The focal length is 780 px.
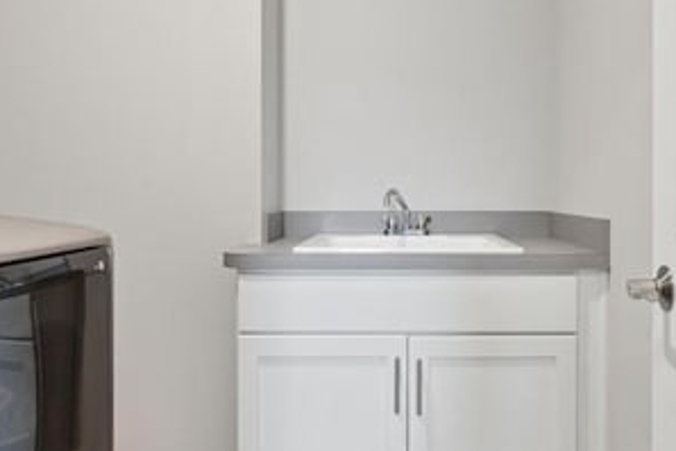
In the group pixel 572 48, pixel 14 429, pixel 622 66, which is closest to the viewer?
pixel 14 429

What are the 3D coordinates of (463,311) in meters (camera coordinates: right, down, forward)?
(0.33, 0.22, 2.03)

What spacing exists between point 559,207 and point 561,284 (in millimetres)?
598

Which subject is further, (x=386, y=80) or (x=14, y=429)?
(x=386, y=80)

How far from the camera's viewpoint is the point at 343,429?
81.0 inches

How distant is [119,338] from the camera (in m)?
2.51

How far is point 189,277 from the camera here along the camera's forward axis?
248 cm

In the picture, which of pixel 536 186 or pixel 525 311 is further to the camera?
pixel 536 186

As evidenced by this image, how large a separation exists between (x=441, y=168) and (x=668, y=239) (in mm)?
1743

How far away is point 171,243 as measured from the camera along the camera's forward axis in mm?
2479

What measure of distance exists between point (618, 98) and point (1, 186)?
1851mm

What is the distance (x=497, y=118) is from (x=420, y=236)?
0.50m

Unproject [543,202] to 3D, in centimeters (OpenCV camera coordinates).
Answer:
(72, -8, 268)

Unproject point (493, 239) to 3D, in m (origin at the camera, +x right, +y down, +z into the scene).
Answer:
(0.52, 0.04, 2.57)

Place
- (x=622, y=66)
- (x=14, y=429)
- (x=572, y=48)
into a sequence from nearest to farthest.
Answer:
(x=14, y=429) < (x=622, y=66) < (x=572, y=48)

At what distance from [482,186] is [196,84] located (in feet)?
3.32

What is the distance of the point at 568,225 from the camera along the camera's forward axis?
2.38m

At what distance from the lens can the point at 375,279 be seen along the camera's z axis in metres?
2.06

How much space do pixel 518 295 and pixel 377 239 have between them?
0.66 meters

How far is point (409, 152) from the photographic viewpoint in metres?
2.71

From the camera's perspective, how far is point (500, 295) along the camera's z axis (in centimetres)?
203

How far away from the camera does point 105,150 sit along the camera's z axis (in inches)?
98.1

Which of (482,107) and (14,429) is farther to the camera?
(482,107)
